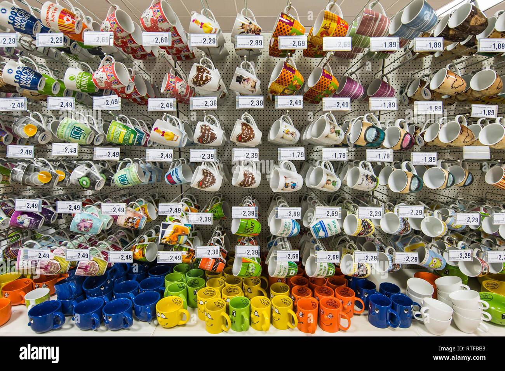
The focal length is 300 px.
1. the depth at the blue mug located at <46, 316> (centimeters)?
86.5 cm
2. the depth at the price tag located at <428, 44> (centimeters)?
87.3 cm
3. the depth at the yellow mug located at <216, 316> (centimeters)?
86.3 cm
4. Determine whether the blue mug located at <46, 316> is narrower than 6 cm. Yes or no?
no
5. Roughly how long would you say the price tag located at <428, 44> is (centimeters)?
8.5 cm
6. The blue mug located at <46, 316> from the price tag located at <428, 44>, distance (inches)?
54.2 in
